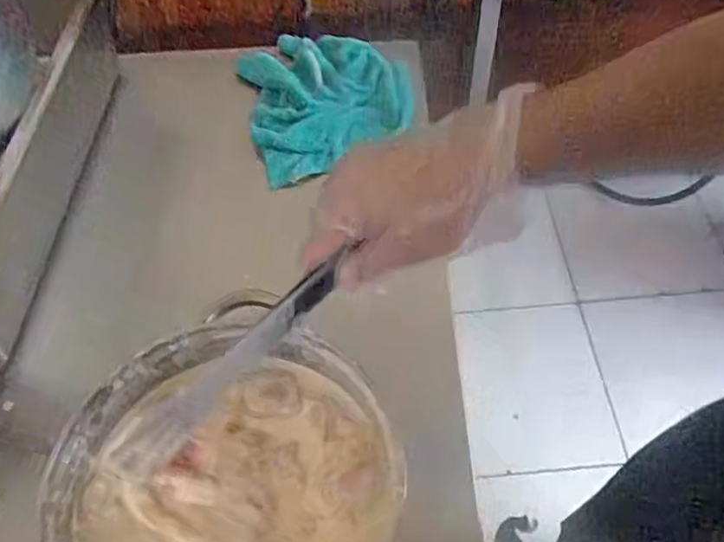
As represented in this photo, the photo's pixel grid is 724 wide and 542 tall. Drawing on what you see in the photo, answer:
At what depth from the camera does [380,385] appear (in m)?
0.842

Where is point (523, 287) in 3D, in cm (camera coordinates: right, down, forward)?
(39.2, 4.1, 159.1)

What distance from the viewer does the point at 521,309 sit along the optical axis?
1.611m

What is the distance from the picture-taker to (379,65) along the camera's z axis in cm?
81.3

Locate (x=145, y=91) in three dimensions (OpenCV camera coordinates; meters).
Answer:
(-0.295, -0.245, 0.912)

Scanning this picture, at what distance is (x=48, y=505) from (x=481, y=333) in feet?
4.291

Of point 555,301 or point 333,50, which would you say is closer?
point 333,50

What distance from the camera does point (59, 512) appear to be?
0.432m

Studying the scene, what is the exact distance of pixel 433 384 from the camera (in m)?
0.847

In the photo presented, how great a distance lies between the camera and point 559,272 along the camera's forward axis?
1570mm

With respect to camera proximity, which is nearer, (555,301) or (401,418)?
(401,418)

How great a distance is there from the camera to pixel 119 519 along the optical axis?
44.4cm

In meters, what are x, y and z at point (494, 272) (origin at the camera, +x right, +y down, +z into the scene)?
(0.309, 0.003, 1.529)

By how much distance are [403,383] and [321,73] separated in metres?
0.401

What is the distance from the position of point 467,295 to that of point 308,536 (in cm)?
116.7

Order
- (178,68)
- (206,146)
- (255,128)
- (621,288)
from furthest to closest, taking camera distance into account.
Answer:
(621,288)
(206,146)
(178,68)
(255,128)

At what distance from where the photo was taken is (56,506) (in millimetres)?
433

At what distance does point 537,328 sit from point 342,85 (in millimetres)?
1033

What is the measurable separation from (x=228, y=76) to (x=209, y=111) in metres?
0.065

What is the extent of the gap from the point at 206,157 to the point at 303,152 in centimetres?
30.2

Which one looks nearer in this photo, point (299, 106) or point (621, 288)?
point (299, 106)

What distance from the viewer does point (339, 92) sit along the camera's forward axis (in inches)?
31.46

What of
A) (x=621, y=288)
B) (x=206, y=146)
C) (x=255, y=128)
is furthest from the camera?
(x=621, y=288)
